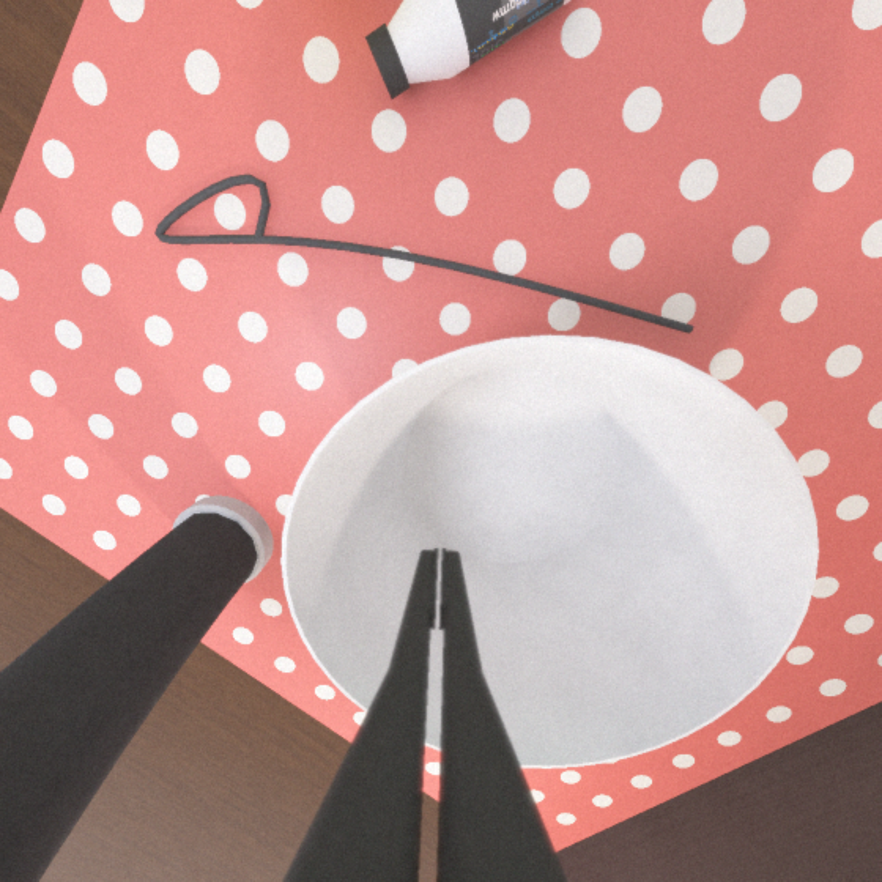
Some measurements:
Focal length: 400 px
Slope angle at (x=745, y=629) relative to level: 83°
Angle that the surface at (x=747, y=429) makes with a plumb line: 6°
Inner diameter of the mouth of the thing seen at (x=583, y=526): 0.253 meters
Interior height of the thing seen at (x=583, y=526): 0.148 meters
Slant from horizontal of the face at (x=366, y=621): 78°
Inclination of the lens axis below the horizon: 69°
